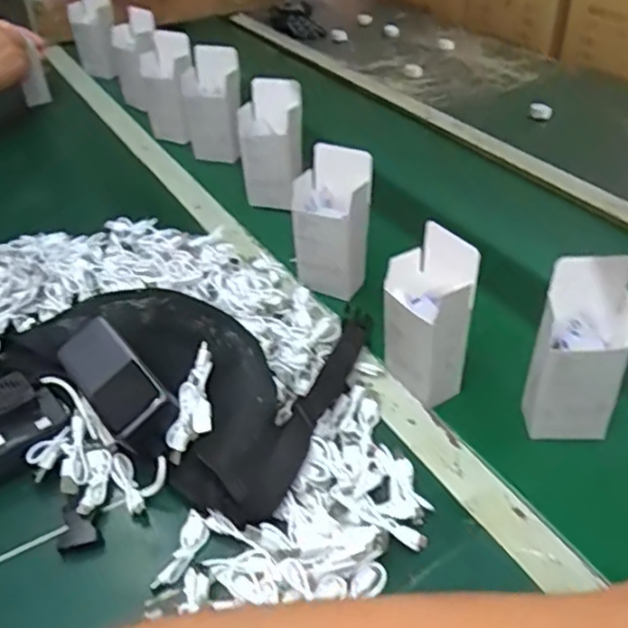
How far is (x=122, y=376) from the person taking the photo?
0.54m

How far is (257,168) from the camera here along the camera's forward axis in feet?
2.76

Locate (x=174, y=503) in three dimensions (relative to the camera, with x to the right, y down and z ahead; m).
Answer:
(-0.105, 0.143, 0.499)

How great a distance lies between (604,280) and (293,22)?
1073 millimetres

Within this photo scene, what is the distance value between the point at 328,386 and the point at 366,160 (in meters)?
0.24

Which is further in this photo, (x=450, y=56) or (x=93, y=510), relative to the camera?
(x=450, y=56)

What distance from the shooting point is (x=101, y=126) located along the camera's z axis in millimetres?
1009

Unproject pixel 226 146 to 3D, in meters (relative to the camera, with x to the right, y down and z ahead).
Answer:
(-0.134, -0.256, 1.014)

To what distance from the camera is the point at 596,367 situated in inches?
19.69

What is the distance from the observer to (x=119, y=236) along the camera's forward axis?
2.559 feet

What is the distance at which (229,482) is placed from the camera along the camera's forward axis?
467 mm

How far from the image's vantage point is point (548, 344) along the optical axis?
0.50 metres

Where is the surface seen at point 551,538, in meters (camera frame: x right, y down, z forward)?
(0.175, 0.165, 0.479)

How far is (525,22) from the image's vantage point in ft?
5.38

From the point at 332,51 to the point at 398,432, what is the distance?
96.6cm

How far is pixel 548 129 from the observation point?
1062mm

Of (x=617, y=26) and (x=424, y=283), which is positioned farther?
(x=617, y=26)

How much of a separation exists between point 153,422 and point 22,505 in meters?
0.12

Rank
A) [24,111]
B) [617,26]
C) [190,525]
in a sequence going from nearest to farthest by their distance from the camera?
[190,525], [24,111], [617,26]

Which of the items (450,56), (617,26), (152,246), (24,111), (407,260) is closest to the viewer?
(407,260)

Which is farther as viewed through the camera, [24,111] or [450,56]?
[450,56]

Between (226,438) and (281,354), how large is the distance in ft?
0.42

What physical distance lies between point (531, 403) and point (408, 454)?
0.11 meters
